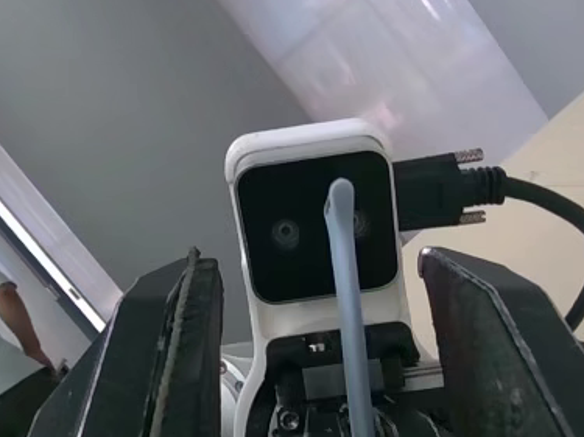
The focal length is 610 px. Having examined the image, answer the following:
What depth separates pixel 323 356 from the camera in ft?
0.538

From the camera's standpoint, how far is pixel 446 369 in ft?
0.296

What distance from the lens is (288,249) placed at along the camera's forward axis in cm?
16.5

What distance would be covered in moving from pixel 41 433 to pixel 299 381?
10.5cm

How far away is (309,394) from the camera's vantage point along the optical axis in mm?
154

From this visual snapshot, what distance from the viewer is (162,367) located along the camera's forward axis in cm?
6.5

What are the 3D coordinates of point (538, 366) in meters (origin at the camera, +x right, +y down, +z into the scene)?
(0.026, 0.016, 0.067)

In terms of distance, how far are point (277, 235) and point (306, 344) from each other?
1.20 inches

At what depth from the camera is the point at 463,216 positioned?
177 mm

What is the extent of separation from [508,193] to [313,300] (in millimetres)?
65

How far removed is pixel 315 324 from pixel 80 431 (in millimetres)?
116

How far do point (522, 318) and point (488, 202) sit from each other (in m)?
0.108

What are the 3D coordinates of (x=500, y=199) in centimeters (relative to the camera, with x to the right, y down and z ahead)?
(5.8, -0.5, 17.6)

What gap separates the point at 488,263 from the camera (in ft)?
0.296

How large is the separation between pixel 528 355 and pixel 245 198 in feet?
0.339

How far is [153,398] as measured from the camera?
6.1 centimetres

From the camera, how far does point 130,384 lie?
2.45 inches

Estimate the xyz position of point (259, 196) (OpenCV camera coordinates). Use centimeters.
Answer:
(-0.9, -0.6, 16.1)

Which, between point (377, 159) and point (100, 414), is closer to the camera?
point (100, 414)
